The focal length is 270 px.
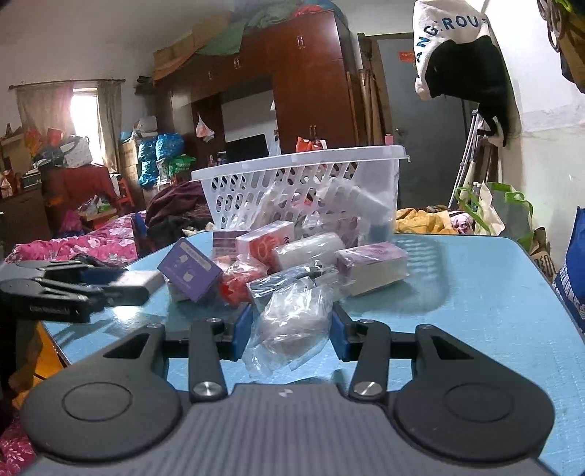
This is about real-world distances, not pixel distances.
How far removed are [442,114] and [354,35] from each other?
134.2 centimetres

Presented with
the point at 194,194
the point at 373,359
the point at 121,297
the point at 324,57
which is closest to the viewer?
the point at 373,359

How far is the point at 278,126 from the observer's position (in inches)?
102.44

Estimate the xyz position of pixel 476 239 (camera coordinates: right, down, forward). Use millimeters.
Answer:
(265, -7, 321)

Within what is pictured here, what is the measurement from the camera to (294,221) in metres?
0.322

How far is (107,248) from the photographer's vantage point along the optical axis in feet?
4.234

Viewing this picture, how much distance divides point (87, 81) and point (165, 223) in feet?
11.485

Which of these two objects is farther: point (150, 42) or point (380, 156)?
point (150, 42)

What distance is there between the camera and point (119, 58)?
2833 mm

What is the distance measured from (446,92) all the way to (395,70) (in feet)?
5.051

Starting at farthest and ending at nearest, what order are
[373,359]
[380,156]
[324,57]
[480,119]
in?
[324,57] → [480,119] → [380,156] → [373,359]

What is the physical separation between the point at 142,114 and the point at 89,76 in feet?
3.671

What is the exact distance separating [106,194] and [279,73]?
2414 millimetres

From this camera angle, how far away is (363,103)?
2.454m

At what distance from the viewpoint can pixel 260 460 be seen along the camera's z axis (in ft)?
0.124

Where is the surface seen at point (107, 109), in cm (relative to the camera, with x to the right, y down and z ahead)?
(-262.3, -194.2, 294.3)

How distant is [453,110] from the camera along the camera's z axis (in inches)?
81.81

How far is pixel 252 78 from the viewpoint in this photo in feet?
8.271

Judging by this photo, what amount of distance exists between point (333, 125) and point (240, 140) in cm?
133.6

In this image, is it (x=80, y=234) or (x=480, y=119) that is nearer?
(x=480, y=119)

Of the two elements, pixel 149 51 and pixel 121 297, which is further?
pixel 149 51

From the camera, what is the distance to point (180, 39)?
2916 millimetres

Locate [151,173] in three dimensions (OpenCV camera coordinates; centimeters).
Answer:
(-176.3, -90.6, 310.3)
